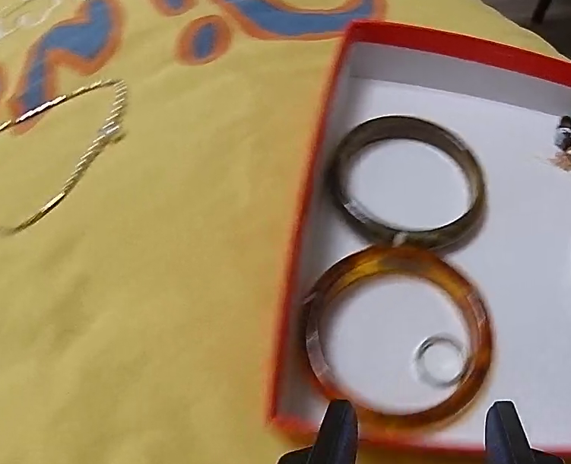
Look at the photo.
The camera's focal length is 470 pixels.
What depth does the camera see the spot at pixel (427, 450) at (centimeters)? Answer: 13 centimeters
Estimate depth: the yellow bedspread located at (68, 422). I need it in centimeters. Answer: 16 centimeters
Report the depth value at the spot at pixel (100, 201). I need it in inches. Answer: 9 inches
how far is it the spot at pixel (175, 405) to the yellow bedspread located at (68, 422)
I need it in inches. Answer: 2 inches
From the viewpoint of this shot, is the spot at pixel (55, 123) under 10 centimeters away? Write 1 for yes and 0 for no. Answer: 0
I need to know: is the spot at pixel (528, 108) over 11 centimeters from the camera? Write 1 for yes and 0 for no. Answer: 1
